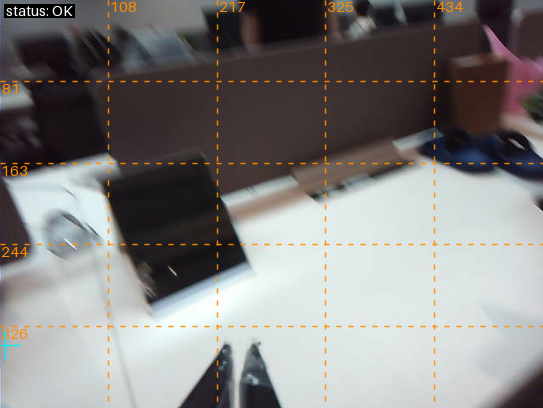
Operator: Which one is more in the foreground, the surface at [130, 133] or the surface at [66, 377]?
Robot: The surface at [66, 377].
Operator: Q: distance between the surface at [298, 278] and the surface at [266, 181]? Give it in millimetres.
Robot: 405 mm.
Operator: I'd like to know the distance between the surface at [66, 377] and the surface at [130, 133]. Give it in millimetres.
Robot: 479 mm.
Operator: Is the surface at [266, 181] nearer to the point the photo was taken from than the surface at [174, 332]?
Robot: No.
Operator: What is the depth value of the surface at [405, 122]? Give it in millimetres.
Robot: 1197 mm.
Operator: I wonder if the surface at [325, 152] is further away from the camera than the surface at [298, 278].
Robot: Yes.
